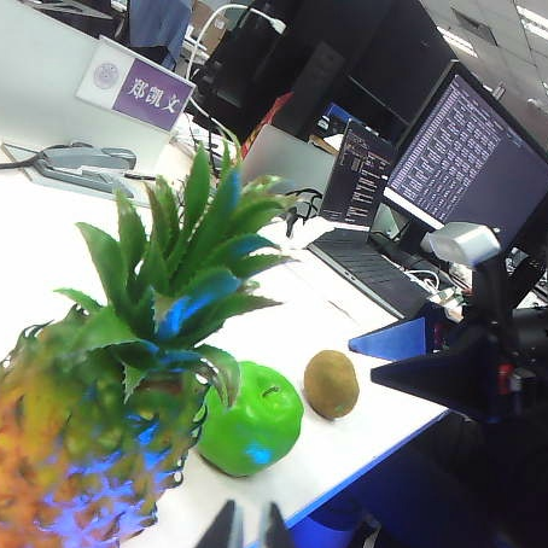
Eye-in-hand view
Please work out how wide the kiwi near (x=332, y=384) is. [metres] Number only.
0.057
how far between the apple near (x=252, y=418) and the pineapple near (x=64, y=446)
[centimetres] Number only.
17.9
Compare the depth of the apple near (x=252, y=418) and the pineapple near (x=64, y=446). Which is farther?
apple
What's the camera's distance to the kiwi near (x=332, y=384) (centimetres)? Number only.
53.7
